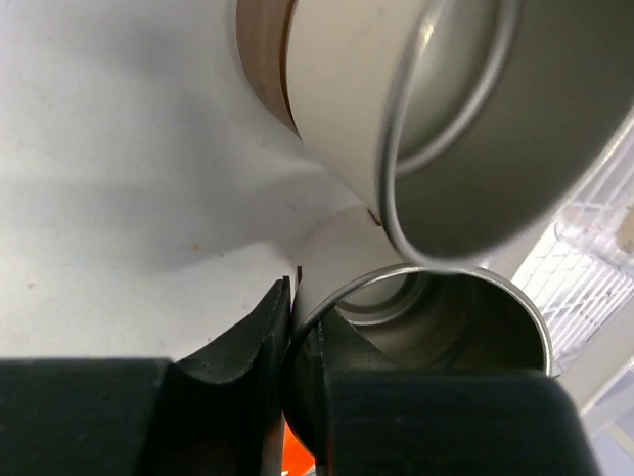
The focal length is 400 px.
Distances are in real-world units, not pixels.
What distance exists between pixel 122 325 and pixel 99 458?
0.473 ft

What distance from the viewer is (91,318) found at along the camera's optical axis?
149mm

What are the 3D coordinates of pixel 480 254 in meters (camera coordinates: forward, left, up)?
(0.095, -0.039, -0.004)

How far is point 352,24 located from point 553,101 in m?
0.073

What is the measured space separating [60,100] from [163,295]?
3.17 inches

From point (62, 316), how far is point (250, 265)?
7.2cm

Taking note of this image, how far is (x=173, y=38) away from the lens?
11.2 cm

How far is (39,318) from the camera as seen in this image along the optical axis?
13.8cm

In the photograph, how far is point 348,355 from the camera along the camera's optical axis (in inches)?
3.15

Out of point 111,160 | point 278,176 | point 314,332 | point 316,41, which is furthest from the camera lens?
point 278,176

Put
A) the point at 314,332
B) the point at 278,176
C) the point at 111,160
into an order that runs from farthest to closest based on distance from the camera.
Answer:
the point at 278,176 > the point at 111,160 > the point at 314,332

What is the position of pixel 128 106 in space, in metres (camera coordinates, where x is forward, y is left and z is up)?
(0.116, 0.055, 0.038)

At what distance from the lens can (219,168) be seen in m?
0.142

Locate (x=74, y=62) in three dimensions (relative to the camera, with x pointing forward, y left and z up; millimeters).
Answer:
(103, 63, 45)

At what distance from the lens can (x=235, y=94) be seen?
13.0 cm

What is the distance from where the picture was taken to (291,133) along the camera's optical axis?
0.489ft

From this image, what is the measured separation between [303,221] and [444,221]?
0.080 metres

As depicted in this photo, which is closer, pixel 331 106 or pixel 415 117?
pixel 331 106

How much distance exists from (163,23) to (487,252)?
104 mm

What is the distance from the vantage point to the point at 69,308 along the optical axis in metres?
0.142

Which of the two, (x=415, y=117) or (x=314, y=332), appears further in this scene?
(x=415, y=117)

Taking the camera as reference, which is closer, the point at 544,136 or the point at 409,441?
the point at 409,441

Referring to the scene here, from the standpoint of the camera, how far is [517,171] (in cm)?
11.4
